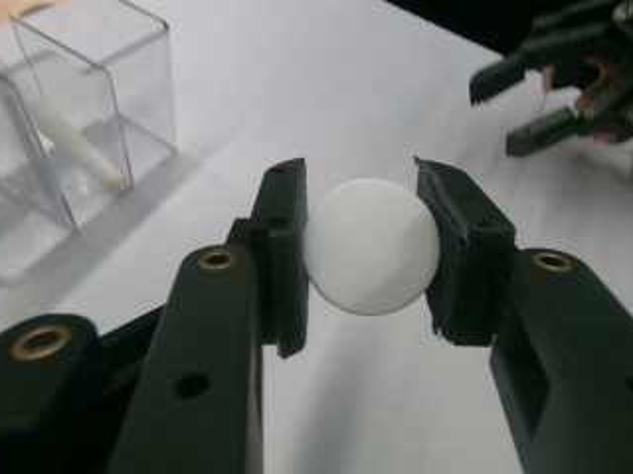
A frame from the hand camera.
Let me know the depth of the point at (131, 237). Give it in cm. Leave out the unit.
24.0
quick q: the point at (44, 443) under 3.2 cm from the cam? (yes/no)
no
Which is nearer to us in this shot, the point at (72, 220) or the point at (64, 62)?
point at (64, 62)
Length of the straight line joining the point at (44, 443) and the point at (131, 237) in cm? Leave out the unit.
20.3
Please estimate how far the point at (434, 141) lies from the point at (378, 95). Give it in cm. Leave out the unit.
6.4
